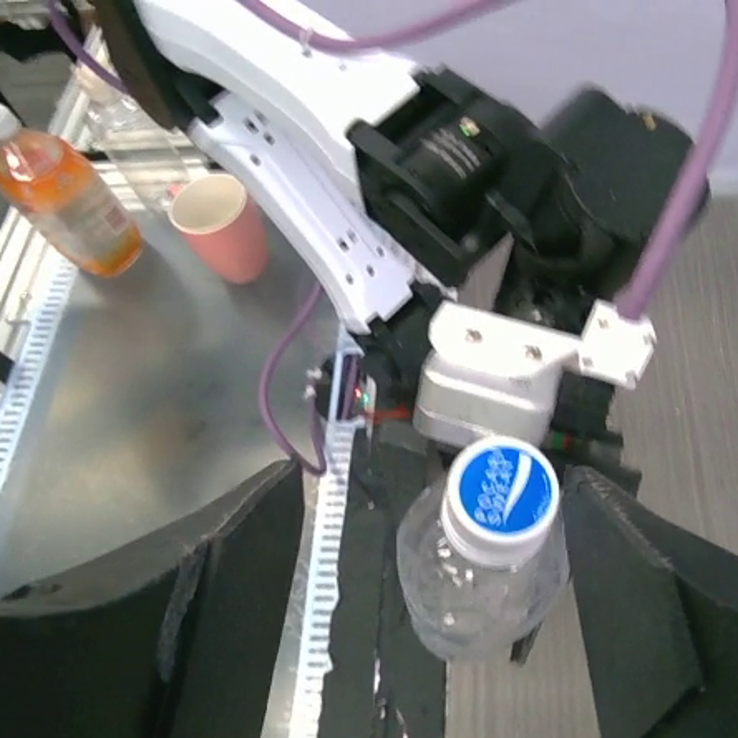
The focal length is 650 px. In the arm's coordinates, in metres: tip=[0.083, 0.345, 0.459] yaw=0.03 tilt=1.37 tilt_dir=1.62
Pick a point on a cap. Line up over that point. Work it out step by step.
Cap: pixel (503, 493)
Going straight down, the gripper lands at: (439, 514)
Gap right in the image: about 0.016 m
Gap up in the image: about 0.003 m
Image right, in the arm's axes = (cos(yaw), sin(yaw)) = (cos(0.03), sin(0.03)) = (1.000, 0.030)
Image up, in the arm's axes = (-sin(yaw), cos(yaw)) = (-0.030, 1.000)
Move = gap right * image right + gap up * image up = 0.016 * (1.000, 0.030) + 0.003 * (-0.030, 1.000) = (0.016, 0.003) m
Target = tip + move = (0.083, 0.345) + (0.016, 0.003) = (0.099, 0.348) m
Length of the move = sqrt(0.016^2 + 0.003^2) = 0.016 m
Lined up already (within 0.02 m)? 0.016 < 0.02, so yes
